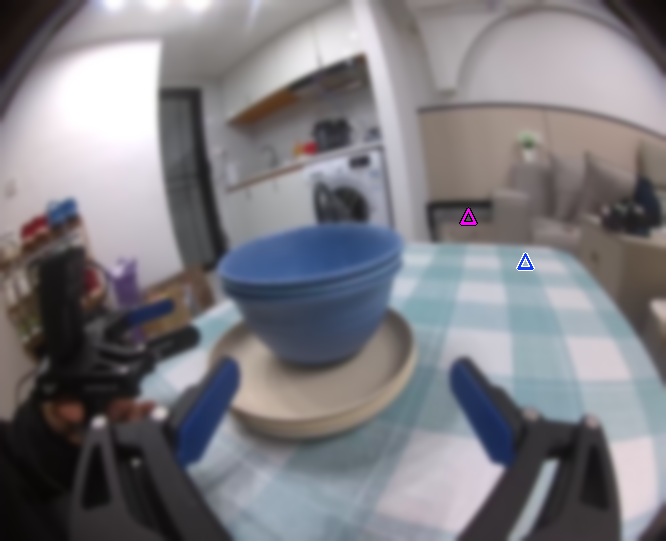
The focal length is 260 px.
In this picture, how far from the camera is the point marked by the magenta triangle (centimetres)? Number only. 177.0
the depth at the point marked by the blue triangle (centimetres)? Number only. 43.8
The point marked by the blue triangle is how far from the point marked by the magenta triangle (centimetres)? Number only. 153.6
